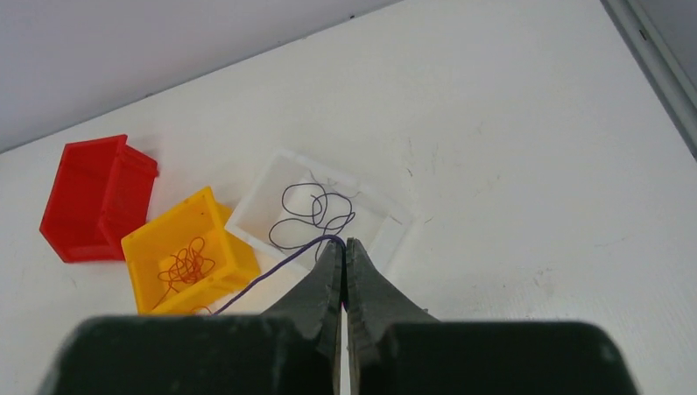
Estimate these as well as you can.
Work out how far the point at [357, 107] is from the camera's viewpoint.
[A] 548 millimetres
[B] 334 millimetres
[A] 548 millimetres
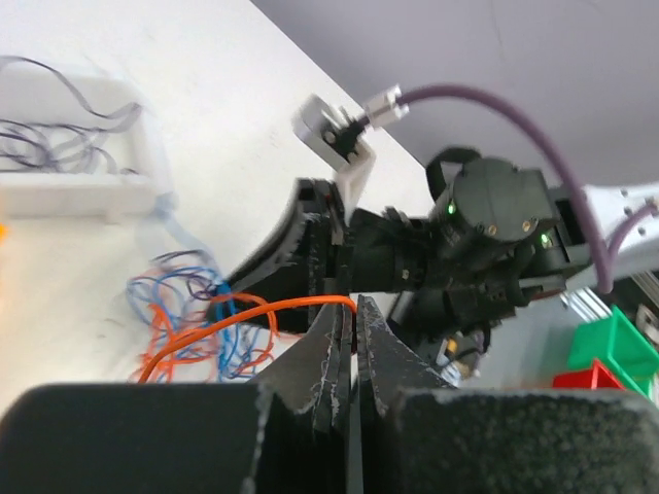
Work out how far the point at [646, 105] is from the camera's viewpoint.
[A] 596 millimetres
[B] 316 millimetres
[A] 596 millimetres
